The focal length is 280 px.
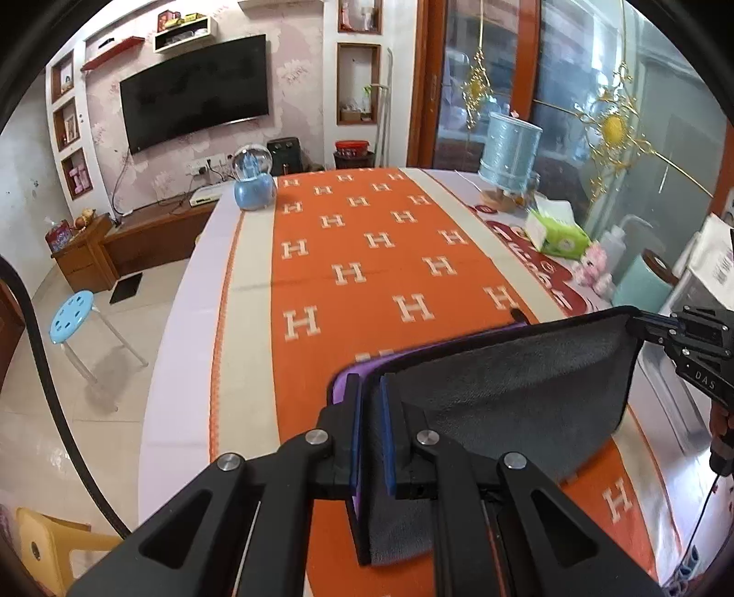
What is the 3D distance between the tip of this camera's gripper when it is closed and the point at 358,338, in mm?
211

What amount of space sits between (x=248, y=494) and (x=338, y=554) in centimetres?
19.1

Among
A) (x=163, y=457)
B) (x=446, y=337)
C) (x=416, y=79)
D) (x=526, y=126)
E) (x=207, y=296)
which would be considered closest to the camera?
(x=163, y=457)

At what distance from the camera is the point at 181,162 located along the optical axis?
1.529 metres

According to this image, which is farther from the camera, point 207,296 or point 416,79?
point 416,79

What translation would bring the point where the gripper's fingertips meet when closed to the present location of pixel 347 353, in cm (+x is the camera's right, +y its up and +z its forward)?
(-2.1, -1.4, 19.4)

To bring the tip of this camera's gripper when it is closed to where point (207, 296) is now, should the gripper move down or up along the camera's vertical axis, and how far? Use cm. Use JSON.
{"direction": "up", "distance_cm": 5.7}

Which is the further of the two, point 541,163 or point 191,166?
point 191,166

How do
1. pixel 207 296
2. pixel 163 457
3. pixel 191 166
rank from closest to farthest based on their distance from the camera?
pixel 163 457 → pixel 207 296 → pixel 191 166

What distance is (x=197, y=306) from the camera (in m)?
0.370

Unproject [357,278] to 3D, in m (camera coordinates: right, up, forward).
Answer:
(-0.012, 0.049, 0.420)

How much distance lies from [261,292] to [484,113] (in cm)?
108.5

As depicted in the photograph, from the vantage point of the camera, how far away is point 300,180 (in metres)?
0.722

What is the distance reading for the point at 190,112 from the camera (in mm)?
1263

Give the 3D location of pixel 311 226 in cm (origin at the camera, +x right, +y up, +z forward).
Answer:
(-10.6, 16.6, 52.8)

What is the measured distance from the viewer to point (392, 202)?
61.9 cm

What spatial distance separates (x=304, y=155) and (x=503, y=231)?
5.687ft

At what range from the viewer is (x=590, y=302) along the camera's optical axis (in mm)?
410

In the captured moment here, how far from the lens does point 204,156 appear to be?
5.163ft

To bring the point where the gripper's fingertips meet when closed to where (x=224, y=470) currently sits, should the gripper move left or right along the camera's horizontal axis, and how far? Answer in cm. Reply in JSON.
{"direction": "left", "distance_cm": 3.7}

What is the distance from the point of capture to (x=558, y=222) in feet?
1.581

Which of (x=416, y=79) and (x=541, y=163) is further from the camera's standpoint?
(x=416, y=79)

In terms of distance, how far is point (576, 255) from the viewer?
49.4 centimetres

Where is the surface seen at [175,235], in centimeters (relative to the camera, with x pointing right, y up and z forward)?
(-129.2, 51.2, 155.6)

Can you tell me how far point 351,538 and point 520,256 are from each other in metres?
0.540

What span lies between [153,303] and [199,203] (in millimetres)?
707

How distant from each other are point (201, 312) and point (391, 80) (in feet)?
6.185
